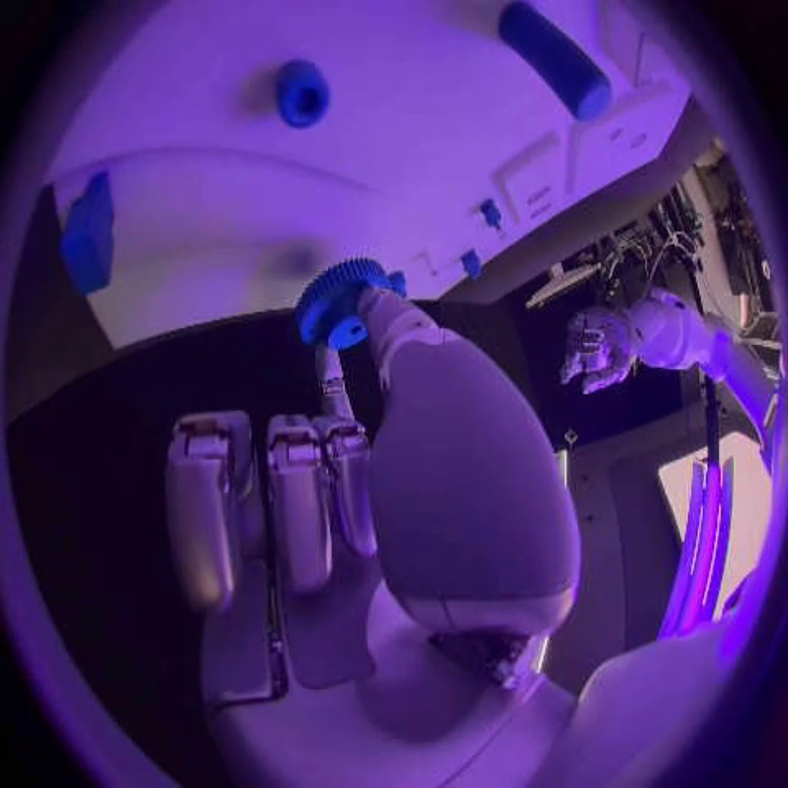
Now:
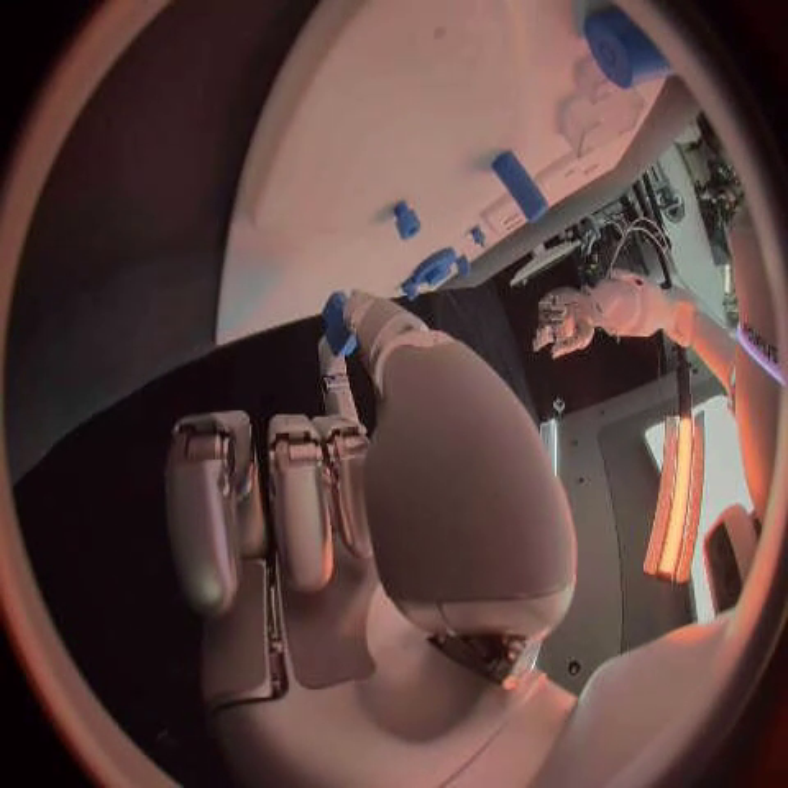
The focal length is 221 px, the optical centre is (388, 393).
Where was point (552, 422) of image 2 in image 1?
[563, 453]
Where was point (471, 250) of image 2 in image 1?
[484, 239]
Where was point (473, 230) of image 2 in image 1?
[485, 206]
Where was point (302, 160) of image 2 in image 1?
out of view
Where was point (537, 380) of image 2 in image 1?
[549, 409]
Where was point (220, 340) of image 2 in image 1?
[119, 343]
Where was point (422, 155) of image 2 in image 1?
out of view
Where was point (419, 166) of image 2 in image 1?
out of view
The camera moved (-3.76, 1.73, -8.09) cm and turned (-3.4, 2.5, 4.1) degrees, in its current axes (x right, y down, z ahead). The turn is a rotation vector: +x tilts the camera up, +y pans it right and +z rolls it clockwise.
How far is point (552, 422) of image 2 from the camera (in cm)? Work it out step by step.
Same point in image 1: (563, 453)
Lens distortion: too large to triangulate
Depth by eye ≈ 221.8 cm
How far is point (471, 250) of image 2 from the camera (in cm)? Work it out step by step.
Same point in image 1: (484, 239)
Lens distortion: too large to triangulate
Depth by eye ≈ 30.3 cm
